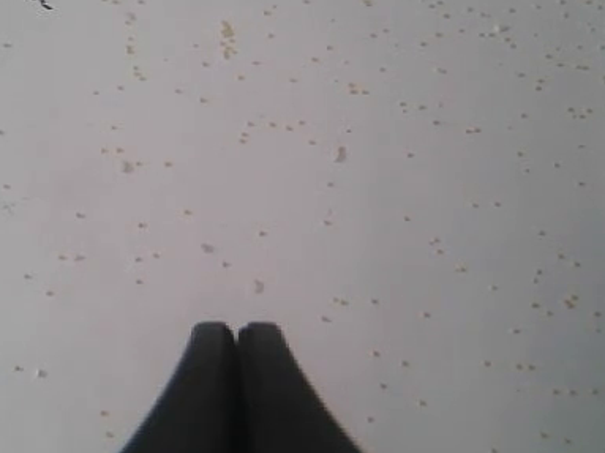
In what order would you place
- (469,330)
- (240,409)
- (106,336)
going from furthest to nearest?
(469,330) > (106,336) > (240,409)

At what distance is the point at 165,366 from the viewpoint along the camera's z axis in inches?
10.96

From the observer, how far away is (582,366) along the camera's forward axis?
30.2 cm

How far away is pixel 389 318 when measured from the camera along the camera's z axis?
29.3 cm

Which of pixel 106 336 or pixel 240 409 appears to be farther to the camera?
pixel 106 336

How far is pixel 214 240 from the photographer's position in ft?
0.937

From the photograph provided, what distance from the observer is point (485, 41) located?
0.311m

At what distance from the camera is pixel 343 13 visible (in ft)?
0.995

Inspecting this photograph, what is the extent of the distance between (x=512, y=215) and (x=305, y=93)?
90mm

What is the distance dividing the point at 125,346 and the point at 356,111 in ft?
0.404

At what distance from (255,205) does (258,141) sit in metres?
0.025

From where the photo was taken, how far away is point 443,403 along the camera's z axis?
0.960 ft

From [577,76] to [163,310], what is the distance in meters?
0.184

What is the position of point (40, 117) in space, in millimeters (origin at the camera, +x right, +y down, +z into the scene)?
(-97, -40, 280)

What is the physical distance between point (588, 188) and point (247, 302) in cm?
13.7

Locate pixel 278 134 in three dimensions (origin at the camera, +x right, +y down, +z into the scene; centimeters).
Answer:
(-0.9, -3.5, 29.4)

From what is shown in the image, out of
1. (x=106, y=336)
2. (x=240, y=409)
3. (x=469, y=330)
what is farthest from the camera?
(x=469, y=330)

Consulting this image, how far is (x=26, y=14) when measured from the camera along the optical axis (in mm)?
284

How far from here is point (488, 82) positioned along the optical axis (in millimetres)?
309

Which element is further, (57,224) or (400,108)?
(400,108)

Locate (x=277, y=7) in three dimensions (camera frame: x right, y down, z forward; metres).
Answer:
(-0.010, -0.086, 0.299)

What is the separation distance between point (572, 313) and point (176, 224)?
0.150m
